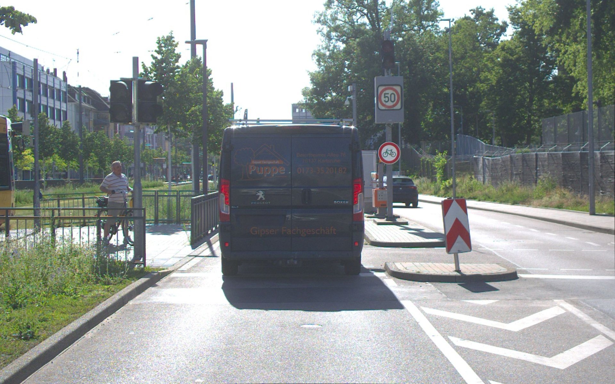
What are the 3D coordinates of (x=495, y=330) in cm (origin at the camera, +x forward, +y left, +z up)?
(1068, -184, -137)

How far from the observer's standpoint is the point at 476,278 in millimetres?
15009

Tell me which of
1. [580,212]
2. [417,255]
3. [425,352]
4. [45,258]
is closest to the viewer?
[425,352]

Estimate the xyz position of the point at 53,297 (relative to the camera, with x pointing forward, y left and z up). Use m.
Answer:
(12.44, 2.86, -1.23)

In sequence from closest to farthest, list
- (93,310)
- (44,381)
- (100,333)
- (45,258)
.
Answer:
1. (44,381)
2. (100,333)
3. (93,310)
4. (45,258)

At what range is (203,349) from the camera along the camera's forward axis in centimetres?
940

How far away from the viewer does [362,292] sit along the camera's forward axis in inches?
546

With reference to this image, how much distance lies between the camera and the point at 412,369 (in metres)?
8.56

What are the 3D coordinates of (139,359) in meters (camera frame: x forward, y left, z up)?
(8.79, 1.33, -1.37)

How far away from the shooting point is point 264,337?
33.1 feet

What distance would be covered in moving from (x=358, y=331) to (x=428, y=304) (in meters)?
2.44

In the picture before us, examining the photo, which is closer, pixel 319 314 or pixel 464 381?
pixel 464 381

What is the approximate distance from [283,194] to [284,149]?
0.60 metres

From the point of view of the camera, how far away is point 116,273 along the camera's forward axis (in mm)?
15161

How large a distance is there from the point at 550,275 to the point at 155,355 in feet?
28.3

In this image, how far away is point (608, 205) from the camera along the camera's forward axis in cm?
3758

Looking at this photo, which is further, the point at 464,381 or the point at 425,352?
the point at 425,352

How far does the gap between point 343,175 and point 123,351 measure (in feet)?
19.5

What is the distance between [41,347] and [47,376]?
0.91 metres

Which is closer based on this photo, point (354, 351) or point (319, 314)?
point (354, 351)

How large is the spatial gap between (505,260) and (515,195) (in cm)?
3174

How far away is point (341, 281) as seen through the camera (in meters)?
15.2

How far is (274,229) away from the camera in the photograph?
14622 mm
